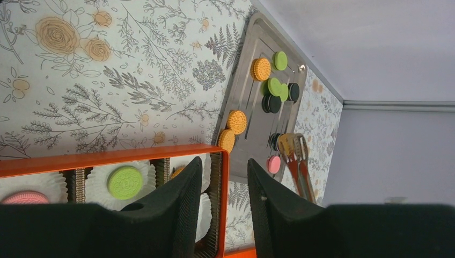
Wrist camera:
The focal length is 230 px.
[request] Which way does the paper cup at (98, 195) travel if it's shoved outward, away from the photo's middle, left or right?
[reply] left
[request] Which half, top or bottom, does the paper cup occupy after the frame is given a three-quarter turn anticlockwise?
[reply] top
[request] Suppose a depth sensor's output is colored so far things are bright and near things are dark. Which of the pink cookie at (273, 162) or the paper cup shows up darker?
[reply] the paper cup
[request] If this photo were flipped horizontally, would the pink cookie at (273, 162) appear on the right or left side of the gripper?
[reply] left
